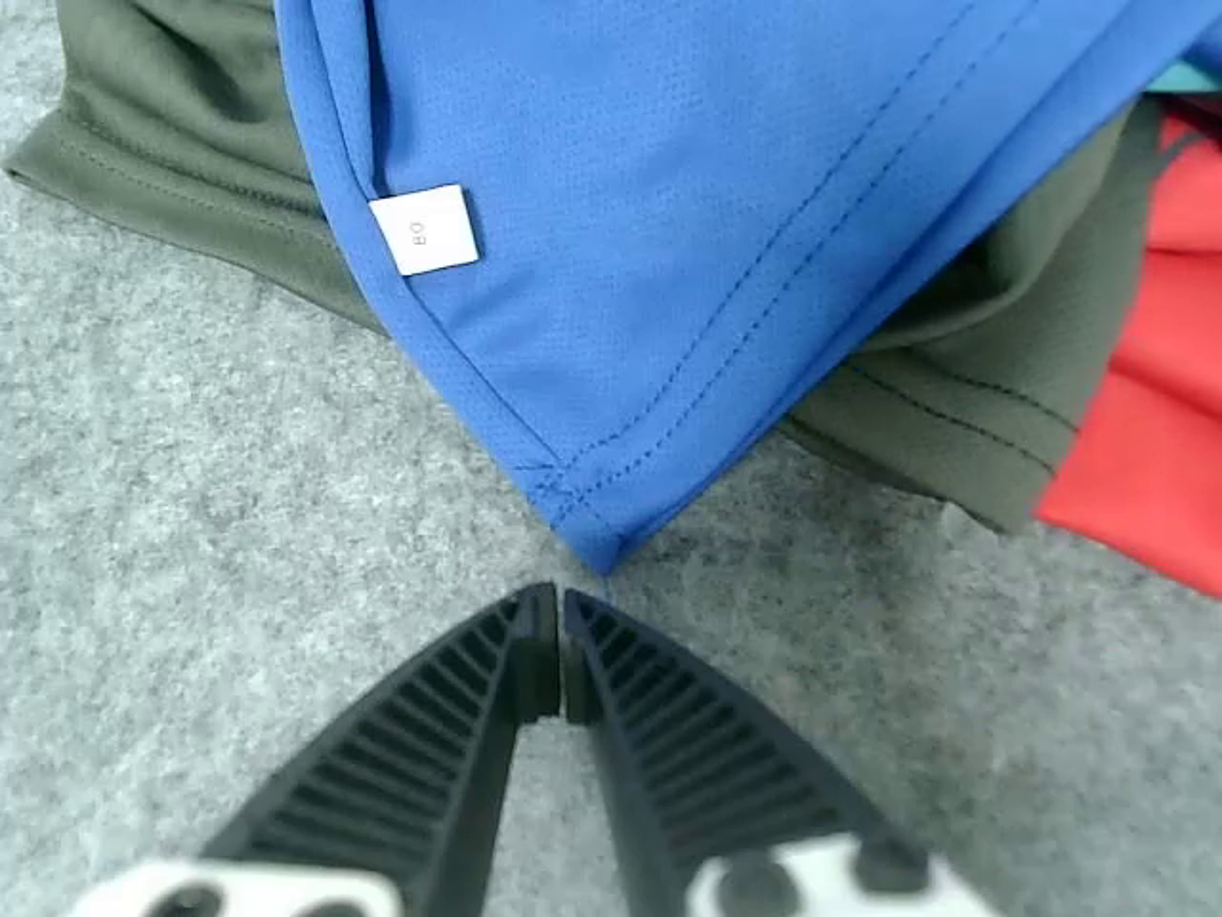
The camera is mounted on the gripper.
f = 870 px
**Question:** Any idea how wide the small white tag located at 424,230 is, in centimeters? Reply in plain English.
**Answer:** The small white tag located at 424,230 has a width of 1.5 cm.

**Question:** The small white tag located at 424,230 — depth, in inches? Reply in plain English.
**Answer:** The camera is separated from the small white tag located at 424,230 by 5.6 in.

